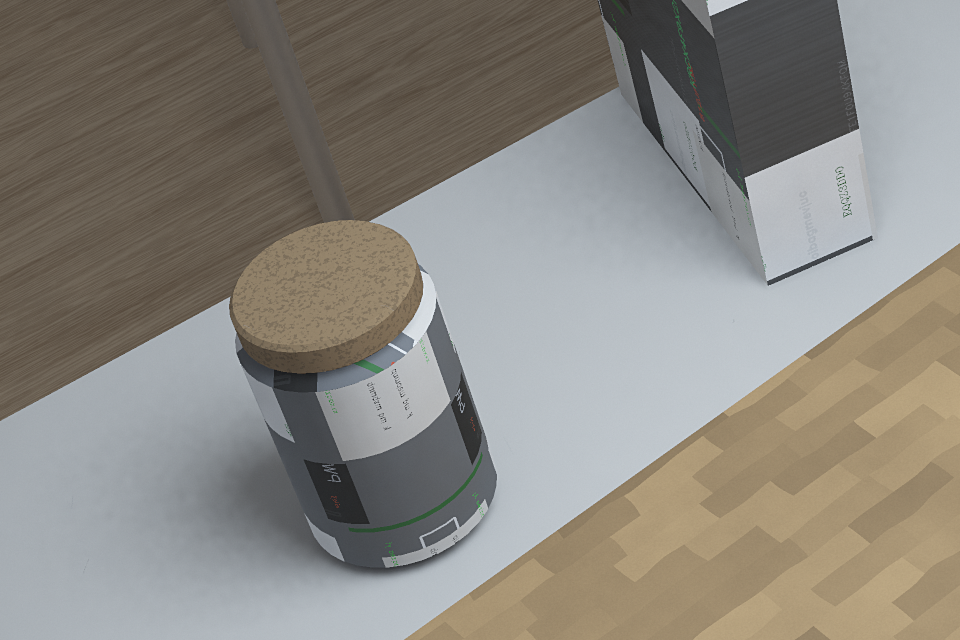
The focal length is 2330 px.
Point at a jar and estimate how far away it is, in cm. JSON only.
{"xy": [363, 393], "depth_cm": 88.6}
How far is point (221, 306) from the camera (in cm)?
111.1
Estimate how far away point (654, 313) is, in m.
1.033
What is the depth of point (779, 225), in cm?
100.8
